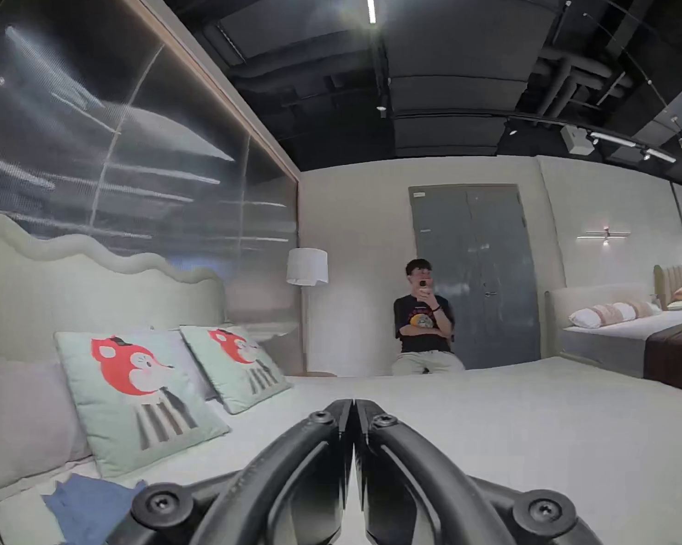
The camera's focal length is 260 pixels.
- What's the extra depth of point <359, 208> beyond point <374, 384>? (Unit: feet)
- about 6.5 ft
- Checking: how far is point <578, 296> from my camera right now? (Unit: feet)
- about 7.0 ft
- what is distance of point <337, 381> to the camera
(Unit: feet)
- about 3.9 ft
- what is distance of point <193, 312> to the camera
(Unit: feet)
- about 4.1 ft
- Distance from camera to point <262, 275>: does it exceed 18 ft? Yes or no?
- no
